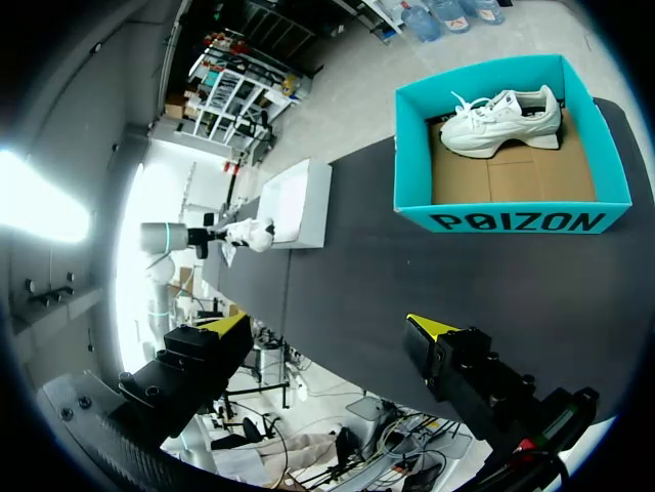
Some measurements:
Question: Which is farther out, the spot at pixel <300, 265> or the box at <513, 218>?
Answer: The spot at pixel <300, 265>.

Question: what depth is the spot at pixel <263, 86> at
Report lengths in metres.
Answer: Approximately 2.564 metres.

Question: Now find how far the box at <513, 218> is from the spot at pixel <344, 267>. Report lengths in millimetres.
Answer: Approximately 462 millimetres.

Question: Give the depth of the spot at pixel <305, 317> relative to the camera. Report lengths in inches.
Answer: Approximately 28.4 inches.

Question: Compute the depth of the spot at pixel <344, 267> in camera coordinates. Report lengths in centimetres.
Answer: Approximately 62.1 centimetres.

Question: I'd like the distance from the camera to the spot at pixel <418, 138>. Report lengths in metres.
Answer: Approximately 0.408 metres.

